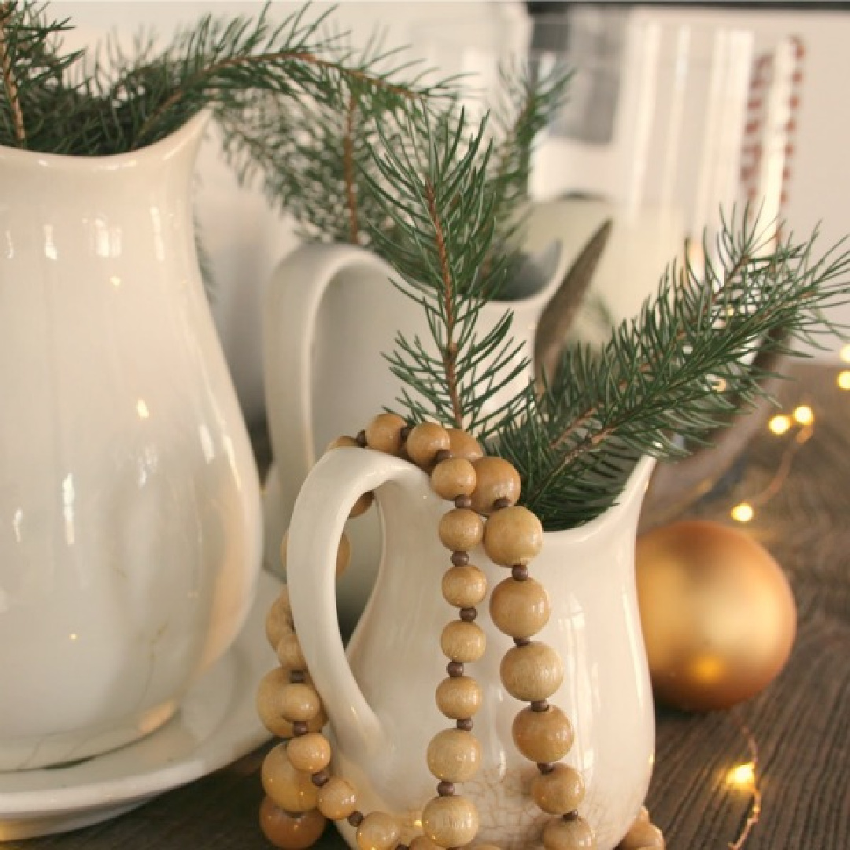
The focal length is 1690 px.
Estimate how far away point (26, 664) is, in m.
0.561
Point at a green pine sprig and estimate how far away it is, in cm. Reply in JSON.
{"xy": [445, 267], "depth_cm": 55.4}
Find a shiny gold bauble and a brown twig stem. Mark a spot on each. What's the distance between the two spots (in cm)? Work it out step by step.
Shiny gold bauble: pixel (711, 614), depth ≈ 66.7 cm
Brown twig stem: pixel (448, 308), depth ≈ 56.0 cm
Difference in the image plane ≈ 15.5 cm
Depth difference = 66.7 − 56.0 = 10.7 cm
Straight-line distance = √(difference in the image plane² + depth difference²) = √(15.5² + 10.7²) = 18.8 cm
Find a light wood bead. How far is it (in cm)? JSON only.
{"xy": [531, 671], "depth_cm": 52.6}
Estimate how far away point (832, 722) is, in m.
0.685
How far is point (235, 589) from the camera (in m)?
0.613
